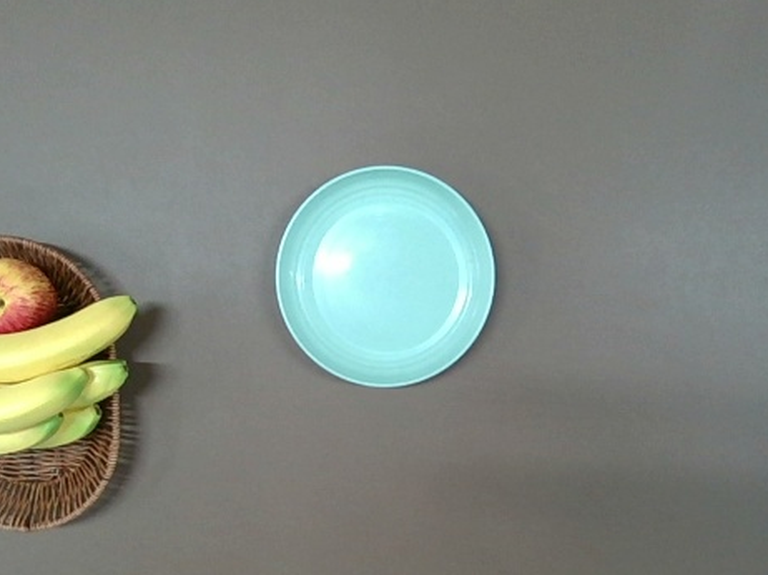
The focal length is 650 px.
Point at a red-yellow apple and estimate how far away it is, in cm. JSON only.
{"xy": [7, 294], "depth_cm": 54.9}
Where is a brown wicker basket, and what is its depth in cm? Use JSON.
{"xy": [25, 477], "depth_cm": 63.3}
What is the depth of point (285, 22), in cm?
57.7
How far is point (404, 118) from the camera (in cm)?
58.6
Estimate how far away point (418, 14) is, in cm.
57.3
